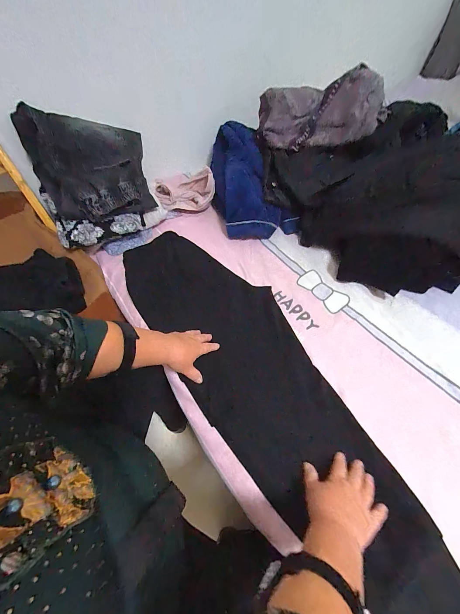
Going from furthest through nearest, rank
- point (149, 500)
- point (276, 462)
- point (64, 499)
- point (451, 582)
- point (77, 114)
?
point (77, 114)
point (276, 462)
point (451, 582)
point (149, 500)
point (64, 499)

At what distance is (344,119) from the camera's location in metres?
0.660

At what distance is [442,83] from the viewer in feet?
3.977

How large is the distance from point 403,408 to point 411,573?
244 millimetres

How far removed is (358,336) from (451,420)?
8.66 inches

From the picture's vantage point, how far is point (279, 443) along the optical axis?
0.512 metres

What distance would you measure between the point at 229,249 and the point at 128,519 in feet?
2.163

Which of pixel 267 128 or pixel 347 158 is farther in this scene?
pixel 267 128

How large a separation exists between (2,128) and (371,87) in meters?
0.956

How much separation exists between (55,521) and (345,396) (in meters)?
0.489

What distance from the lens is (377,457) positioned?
445mm

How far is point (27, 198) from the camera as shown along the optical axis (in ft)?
2.217

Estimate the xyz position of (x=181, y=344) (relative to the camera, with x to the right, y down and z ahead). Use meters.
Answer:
(-0.091, 0.071, 0.468)

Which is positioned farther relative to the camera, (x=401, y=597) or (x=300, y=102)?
(x=300, y=102)

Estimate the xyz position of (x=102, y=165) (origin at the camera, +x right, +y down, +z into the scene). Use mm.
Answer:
(-359, -398, 703)

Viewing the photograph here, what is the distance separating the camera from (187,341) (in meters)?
0.488

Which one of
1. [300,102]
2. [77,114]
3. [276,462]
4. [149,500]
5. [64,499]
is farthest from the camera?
[300,102]

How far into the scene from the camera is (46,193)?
0.699m

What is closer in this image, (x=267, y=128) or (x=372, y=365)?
(x=372, y=365)

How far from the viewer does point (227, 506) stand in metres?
0.688

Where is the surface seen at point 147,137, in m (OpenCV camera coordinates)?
(-0.288, -0.590, 0.869)

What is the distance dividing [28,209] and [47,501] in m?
0.780

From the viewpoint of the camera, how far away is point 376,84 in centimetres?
60.8
